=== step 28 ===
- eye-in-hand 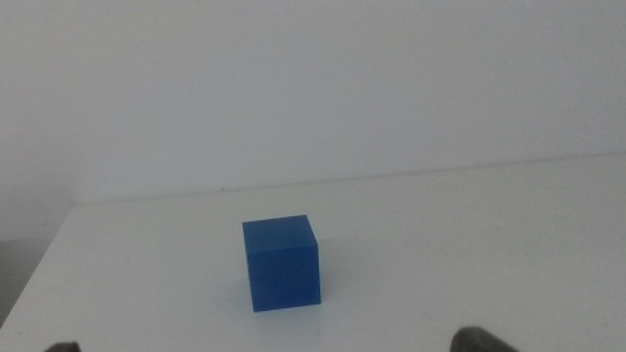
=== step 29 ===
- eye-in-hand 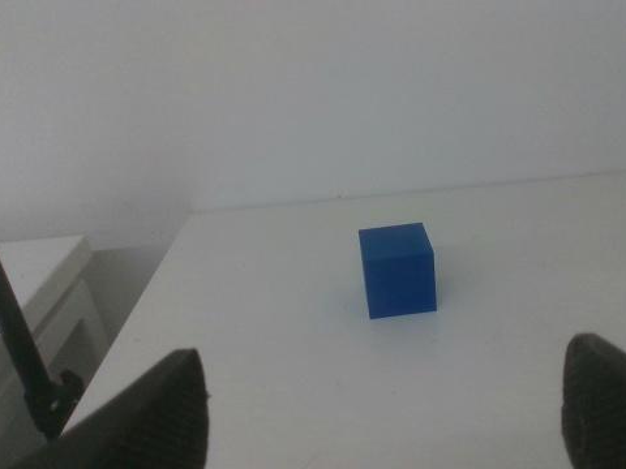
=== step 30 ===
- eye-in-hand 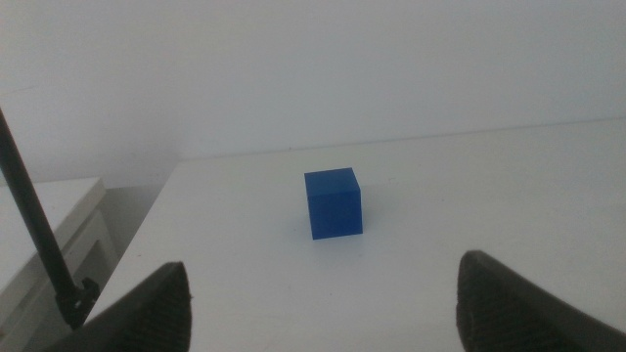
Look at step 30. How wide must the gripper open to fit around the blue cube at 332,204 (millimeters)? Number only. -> 49
